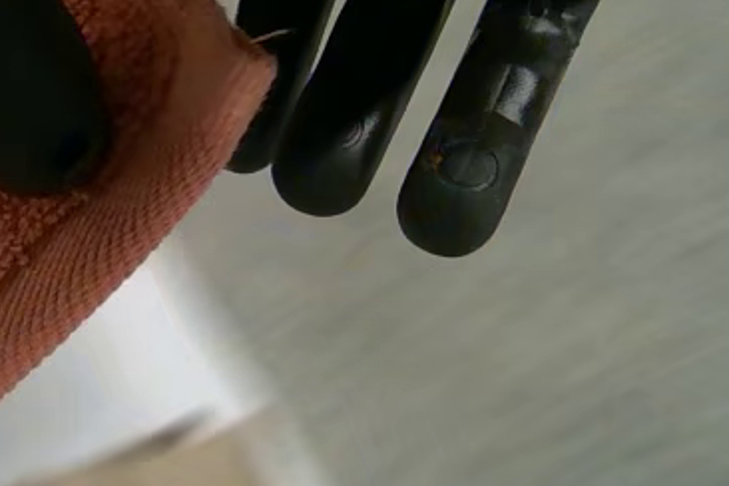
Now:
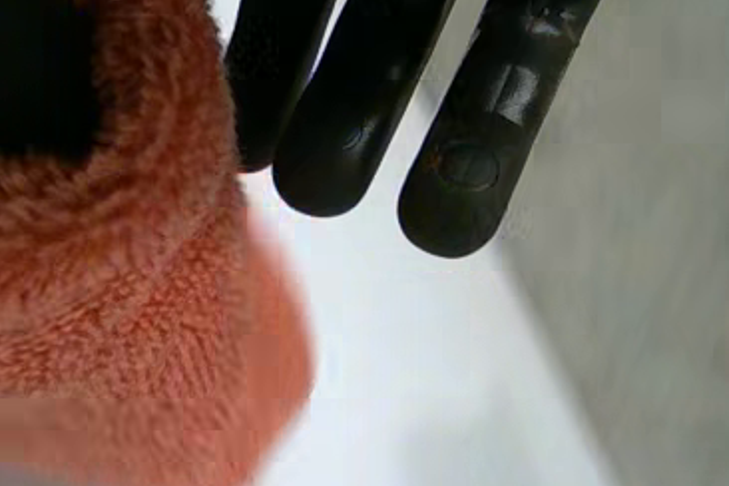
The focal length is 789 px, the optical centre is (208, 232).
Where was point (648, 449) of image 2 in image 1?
[253, 357]
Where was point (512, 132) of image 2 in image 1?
on the gripper
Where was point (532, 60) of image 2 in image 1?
on the gripper
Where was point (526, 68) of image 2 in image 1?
on the gripper
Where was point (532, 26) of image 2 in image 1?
on the gripper
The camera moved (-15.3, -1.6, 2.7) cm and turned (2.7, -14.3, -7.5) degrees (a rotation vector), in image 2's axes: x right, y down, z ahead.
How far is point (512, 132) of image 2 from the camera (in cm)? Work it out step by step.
In image 1: it moves with the camera, so can't triangulate
Depth ≈ 11.5 cm
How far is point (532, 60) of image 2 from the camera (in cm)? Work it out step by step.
In image 1: it moves with the camera, so can't triangulate
Depth ≈ 11.5 cm
